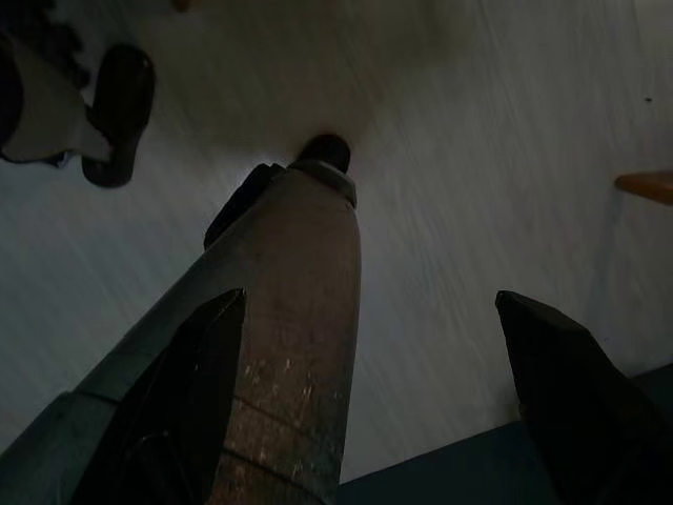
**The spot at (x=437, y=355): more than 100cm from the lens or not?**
No.

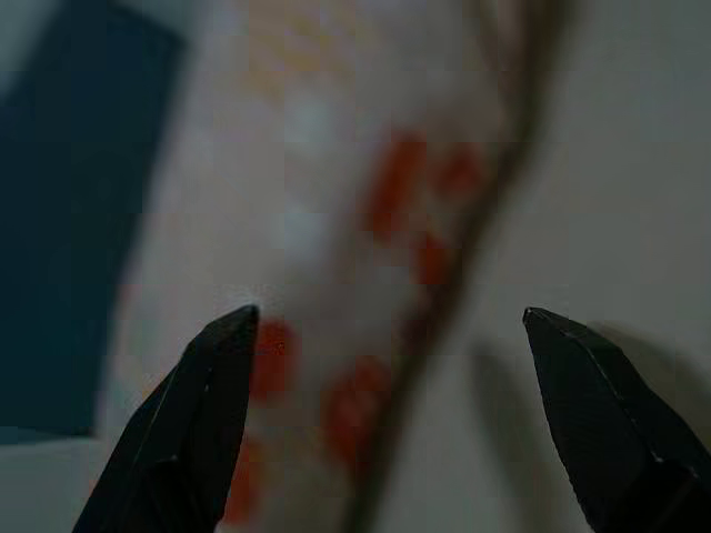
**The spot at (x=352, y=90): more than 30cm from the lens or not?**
No.

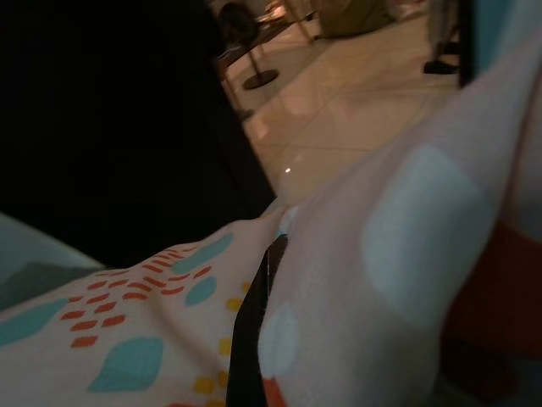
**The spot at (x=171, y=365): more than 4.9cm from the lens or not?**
Yes.

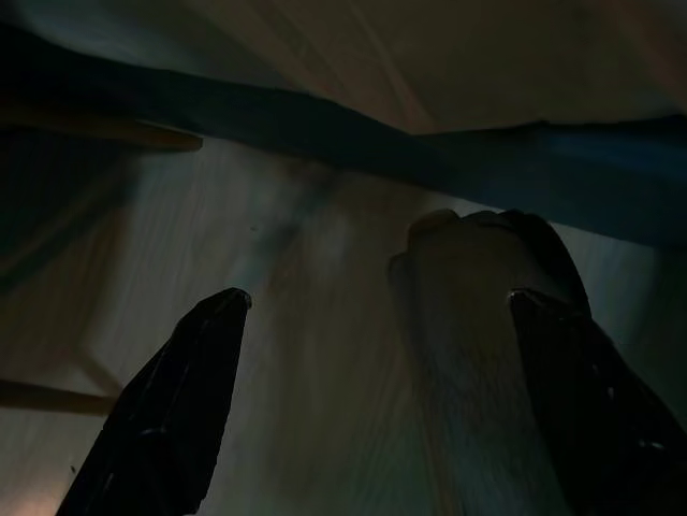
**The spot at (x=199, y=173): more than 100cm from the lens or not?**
No.

